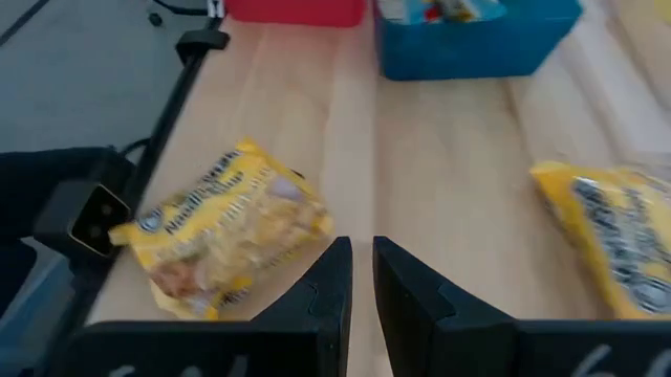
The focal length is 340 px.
Prompt: Is the spot at pixel column 273, row 132 at less than 0.2 metres from the camera?
Response: no

Prompt: Which sits closer to the camera, the spot at pixel column 518, row 31 or the spot at pixel column 306, row 187, in this frame?
Response: the spot at pixel column 306, row 187

Prompt: What's the distance from my viewpoint to the spot at pixel column 497, row 216? [m] Round it.
Response: roughly 0.27 metres

Prompt: Could you estimate how far the spot at pixel column 430, row 187 is from the camera? [m] Round it.
Response: roughly 0.29 metres

Prompt: I'd like to know how much farther the spot at pixel column 411, row 87 is than the spot at pixel column 413, row 208 from where the camera is. [m] Round it.
Response: roughly 0.08 metres

